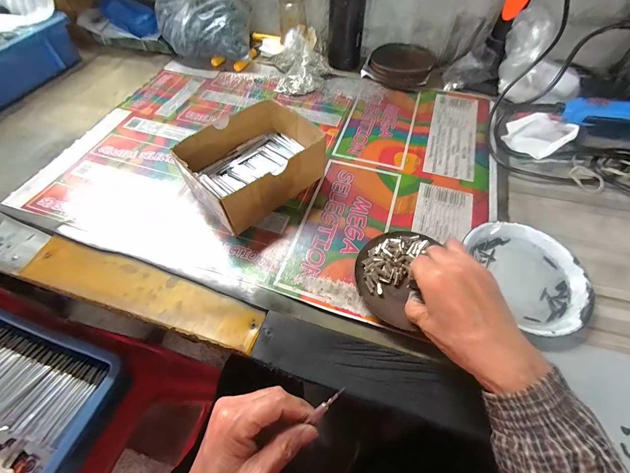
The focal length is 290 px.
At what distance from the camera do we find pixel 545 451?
0.587 ft

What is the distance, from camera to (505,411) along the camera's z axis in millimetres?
198

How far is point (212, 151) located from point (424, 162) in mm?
306

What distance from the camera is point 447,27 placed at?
53.1cm

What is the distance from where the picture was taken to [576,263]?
32.6 cm

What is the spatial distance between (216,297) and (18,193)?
0.36 m

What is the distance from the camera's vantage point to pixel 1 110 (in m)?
0.49

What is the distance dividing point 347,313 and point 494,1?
584 millimetres

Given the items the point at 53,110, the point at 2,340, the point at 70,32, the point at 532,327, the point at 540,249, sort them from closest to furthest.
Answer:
1. the point at 532,327
2. the point at 540,249
3. the point at 2,340
4. the point at 53,110
5. the point at 70,32

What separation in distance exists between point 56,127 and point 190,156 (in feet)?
0.99

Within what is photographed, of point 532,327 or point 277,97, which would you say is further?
point 277,97

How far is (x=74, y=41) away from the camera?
58.0 cm

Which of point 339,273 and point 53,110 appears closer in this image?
point 339,273

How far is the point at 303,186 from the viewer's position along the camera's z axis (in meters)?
0.39

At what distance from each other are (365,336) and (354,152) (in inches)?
10.92

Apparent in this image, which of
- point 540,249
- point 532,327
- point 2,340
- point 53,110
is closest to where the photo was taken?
point 532,327

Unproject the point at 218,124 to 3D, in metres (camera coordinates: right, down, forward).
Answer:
(-0.128, -0.149, 0.382)

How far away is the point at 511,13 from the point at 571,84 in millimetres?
144

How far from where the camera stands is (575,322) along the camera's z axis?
0.29m

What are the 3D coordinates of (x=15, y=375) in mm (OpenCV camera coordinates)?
(-388, 180, 373)

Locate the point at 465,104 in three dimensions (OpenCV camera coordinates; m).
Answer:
(0.265, -0.232, 0.506)

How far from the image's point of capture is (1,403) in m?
0.35

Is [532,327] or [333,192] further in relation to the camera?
[333,192]
